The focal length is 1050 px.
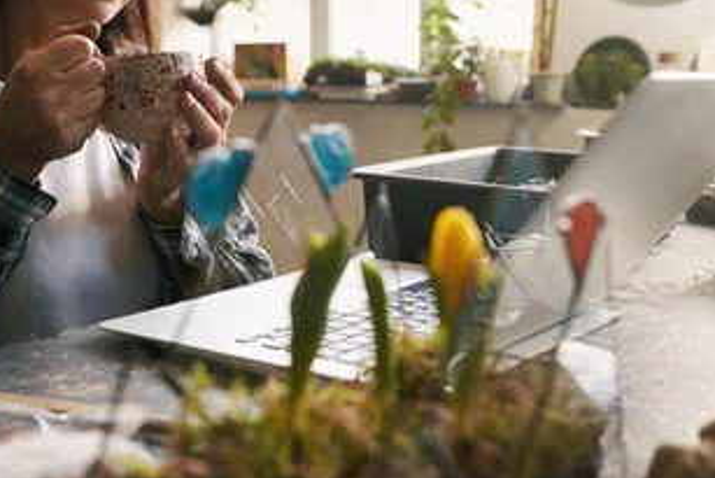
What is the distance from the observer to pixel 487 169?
4.78 feet

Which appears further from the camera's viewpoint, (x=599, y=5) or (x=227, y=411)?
(x=599, y=5)

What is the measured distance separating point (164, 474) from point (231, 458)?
0.08 feet

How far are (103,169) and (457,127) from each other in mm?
2252

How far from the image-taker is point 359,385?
569mm

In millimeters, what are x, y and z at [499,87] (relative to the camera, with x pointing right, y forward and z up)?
(455, 3372, 487)

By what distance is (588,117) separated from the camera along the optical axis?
10.4 ft

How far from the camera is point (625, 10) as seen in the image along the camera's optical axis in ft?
10.1

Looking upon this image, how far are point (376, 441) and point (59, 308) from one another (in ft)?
2.64

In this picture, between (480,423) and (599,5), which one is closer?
(480,423)

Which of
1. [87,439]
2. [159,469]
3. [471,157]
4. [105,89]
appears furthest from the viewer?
[471,157]

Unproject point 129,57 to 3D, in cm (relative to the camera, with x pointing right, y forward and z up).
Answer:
(-20, 90, 16)

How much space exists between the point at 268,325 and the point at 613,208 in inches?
14.5

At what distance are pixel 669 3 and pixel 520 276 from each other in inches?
104

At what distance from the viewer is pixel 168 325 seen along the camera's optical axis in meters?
0.87

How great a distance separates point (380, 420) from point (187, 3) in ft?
12.8

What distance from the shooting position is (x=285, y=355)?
77cm

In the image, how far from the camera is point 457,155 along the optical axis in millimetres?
1425

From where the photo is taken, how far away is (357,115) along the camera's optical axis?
3.65 meters

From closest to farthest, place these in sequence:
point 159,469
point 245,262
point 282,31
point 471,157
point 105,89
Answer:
point 159,469 → point 105,89 → point 245,262 → point 471,157 → point 282,31

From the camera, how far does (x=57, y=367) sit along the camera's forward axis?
31.2 inches

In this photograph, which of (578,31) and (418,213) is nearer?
(418,213)

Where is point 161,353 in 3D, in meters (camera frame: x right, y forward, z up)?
(-0.15, 0.82, -0.09)
